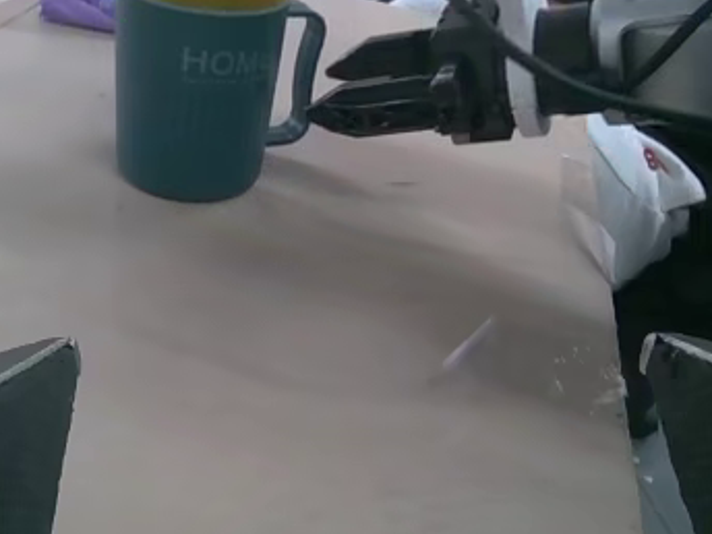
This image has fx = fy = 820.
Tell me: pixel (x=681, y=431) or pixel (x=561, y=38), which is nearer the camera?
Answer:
Pixel (x=681, y=431)
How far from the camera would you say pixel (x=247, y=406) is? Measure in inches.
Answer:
About 10.9 inches
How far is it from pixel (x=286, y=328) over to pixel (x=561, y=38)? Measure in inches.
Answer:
About 6.6 inches
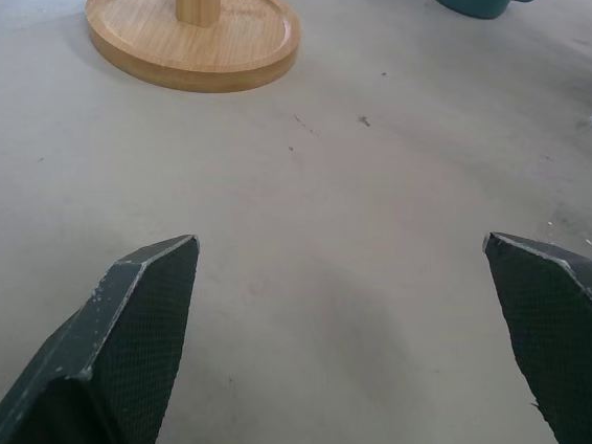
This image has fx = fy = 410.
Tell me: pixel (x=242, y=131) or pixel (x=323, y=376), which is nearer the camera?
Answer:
Pixel (x=323, y=376)
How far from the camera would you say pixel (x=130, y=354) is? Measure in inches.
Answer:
About 2.6 inches
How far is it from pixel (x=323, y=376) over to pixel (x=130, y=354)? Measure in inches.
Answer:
About 3.1 inches
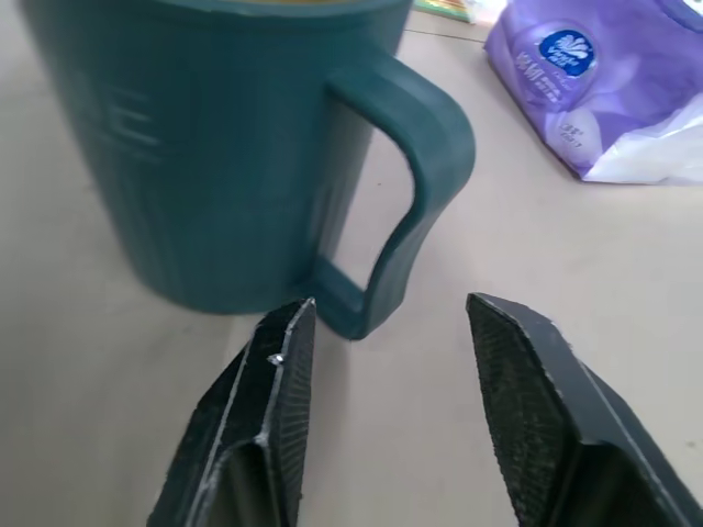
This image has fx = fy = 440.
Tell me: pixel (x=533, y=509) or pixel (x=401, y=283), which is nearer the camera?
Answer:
Pixel (x=533, y=509)
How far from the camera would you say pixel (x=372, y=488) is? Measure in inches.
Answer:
About 4.1 inches
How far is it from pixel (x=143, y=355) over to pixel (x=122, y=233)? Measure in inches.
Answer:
About 1.3 inches
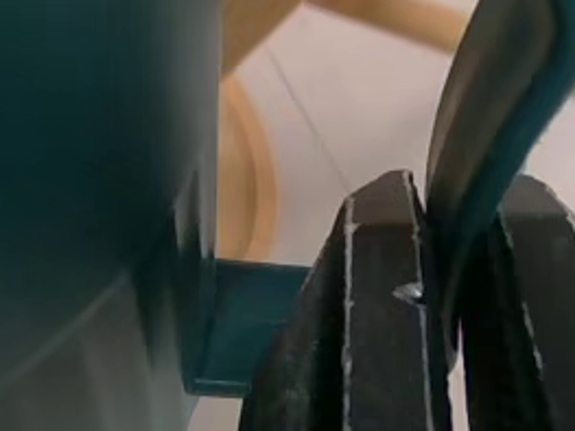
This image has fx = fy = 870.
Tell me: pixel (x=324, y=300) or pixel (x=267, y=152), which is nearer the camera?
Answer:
Pixel (x=324, y=300)
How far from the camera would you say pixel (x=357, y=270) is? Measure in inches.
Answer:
About 2.8 inches
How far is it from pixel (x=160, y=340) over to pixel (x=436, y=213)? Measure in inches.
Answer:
About 1.3 inches
